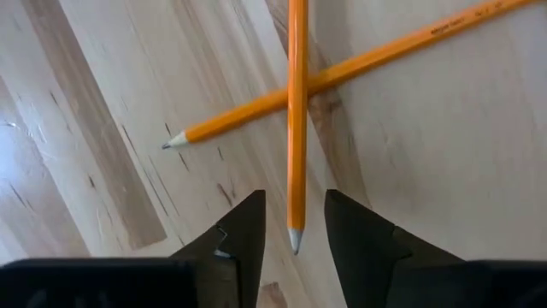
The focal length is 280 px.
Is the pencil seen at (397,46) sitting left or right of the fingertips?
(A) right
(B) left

(A)

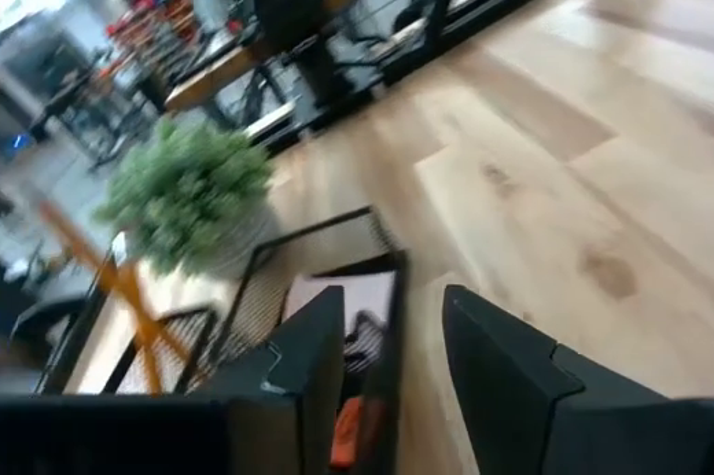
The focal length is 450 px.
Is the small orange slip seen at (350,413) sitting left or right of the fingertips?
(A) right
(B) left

(B)

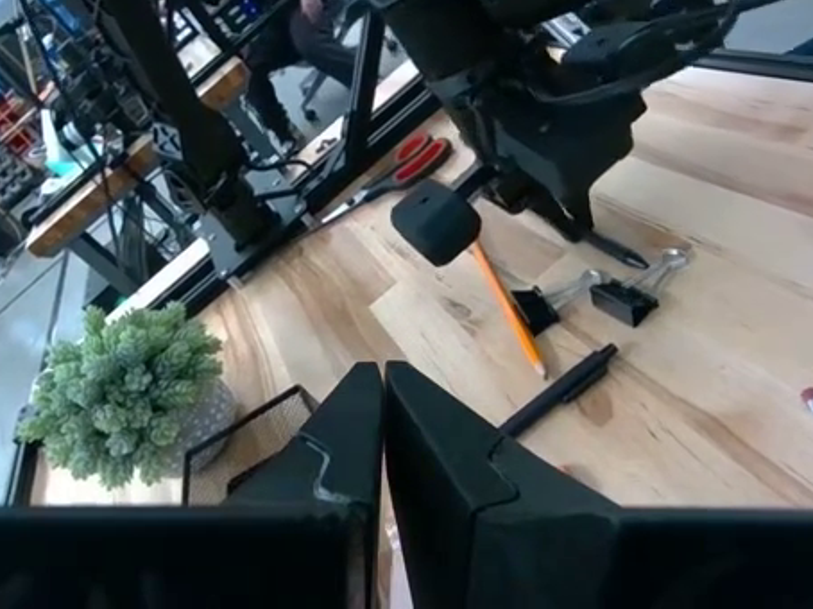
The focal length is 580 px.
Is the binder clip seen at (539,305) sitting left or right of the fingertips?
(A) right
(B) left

(A)

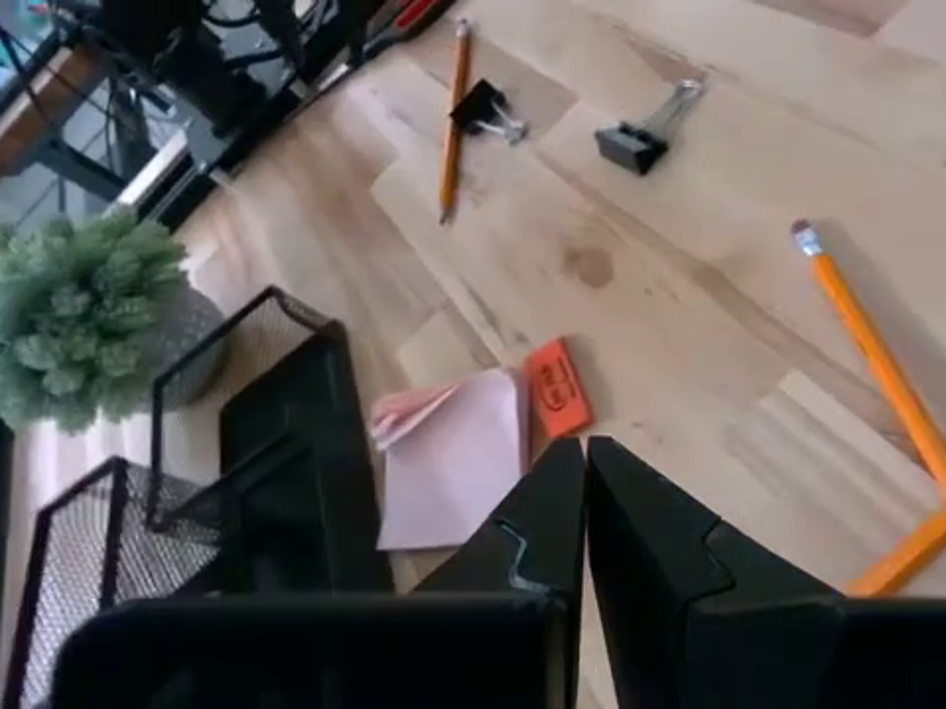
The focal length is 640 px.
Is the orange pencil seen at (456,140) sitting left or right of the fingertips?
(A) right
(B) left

(B)

